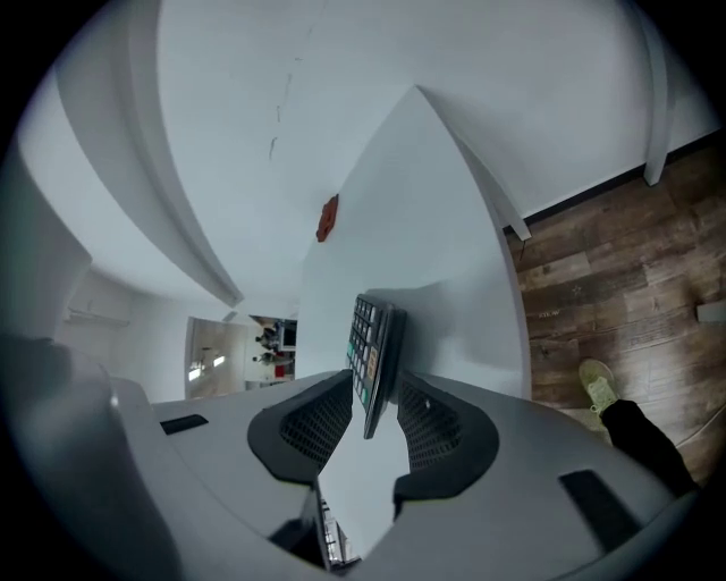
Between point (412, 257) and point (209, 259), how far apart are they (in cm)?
124.6

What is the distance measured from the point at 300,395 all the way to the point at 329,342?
35.5 cm

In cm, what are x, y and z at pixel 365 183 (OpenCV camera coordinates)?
(0.1, -21.6, 32.1)

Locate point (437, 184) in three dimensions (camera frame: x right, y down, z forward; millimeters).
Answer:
(72, -104, 150)

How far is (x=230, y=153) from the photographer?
31.1 centimetres

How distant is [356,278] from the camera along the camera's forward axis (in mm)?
306

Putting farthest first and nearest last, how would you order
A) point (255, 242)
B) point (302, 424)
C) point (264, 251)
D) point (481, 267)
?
point (264, 251) > point (255, 242) > point (481, 267) > point (302, 424)

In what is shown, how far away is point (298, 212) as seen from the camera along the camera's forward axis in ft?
1.905

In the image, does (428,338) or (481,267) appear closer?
(481,267)

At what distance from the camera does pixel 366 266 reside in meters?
0.275

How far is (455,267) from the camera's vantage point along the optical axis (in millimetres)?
126

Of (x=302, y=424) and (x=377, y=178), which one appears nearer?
(x=302, y=424)

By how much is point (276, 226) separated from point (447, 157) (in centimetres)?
69.2

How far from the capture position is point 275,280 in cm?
127.7

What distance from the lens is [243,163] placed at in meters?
0.351

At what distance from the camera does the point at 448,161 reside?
13.6 cm

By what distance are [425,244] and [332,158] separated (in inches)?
15.66

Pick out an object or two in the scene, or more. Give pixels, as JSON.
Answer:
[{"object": "calculator", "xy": [370, 346]}]
